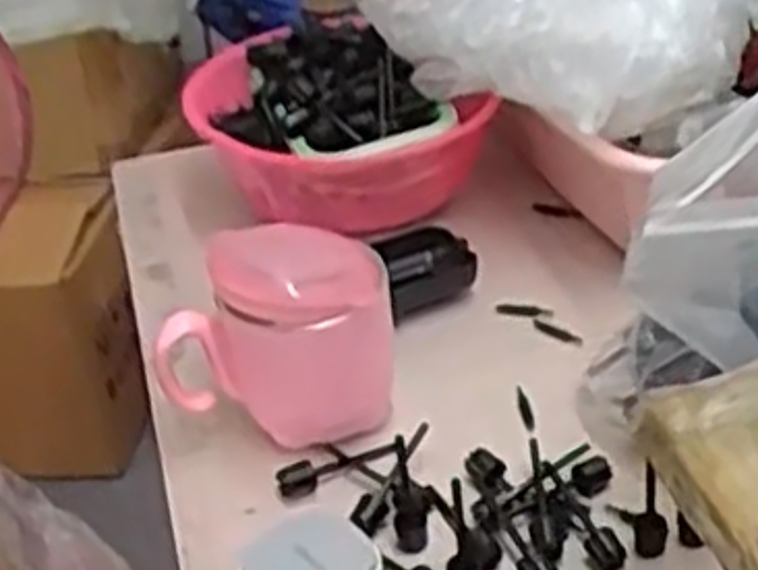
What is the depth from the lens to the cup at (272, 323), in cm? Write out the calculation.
Opposite edges: (153, 342), (393, 342)
True span across the line of sight: about 11.4 cm
Span in the image = 393 - 153 = 240 px
Focal length: about 1310 px
Depth = focal length * true span / span in the image = 1310 * 11.4 / 240 = 62.2 cm
